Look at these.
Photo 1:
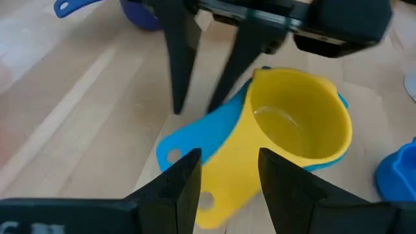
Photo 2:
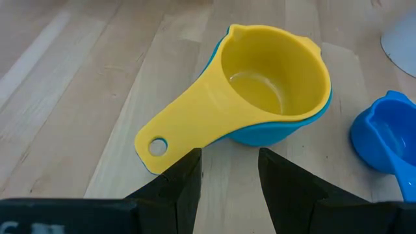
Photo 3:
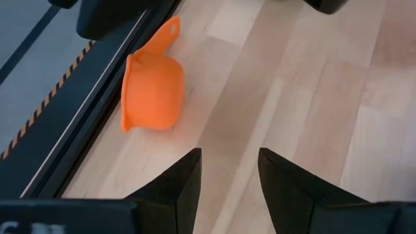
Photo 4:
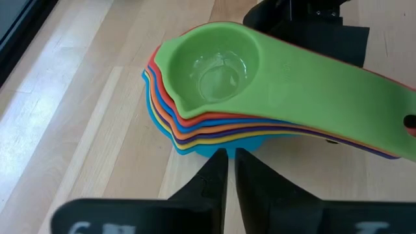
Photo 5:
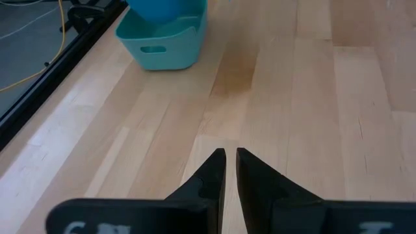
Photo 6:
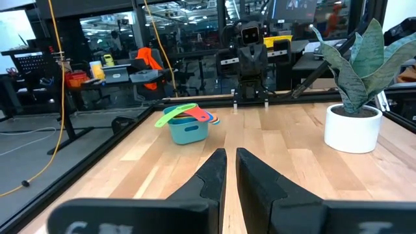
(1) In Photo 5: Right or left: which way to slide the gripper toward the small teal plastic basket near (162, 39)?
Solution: Left, that's it.
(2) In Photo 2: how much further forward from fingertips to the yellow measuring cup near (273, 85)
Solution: Around 9.1 cm forward.
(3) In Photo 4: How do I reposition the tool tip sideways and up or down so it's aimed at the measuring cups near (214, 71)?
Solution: Roughly 0.8 cm left and 4.0 cm up.
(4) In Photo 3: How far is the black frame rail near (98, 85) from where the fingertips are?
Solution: Approximately 17.7 cm.
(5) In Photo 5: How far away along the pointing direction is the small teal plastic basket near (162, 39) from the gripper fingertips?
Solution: Around 15.4 cm to go.
